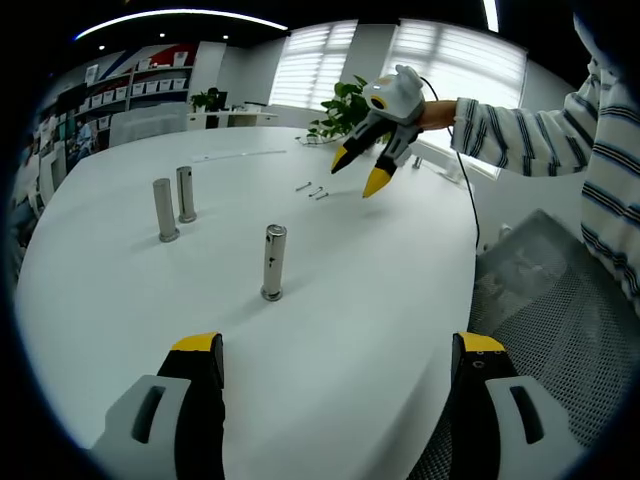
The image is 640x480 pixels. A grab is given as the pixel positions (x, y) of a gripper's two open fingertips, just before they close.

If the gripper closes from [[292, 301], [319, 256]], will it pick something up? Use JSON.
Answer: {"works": false, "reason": "misses"}

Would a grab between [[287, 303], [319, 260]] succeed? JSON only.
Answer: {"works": false, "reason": "misses"}

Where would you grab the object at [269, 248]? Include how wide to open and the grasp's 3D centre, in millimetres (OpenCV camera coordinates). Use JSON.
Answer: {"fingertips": [[252, 285], [288, 246]], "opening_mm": 51, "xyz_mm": [-44, 14, 149]}

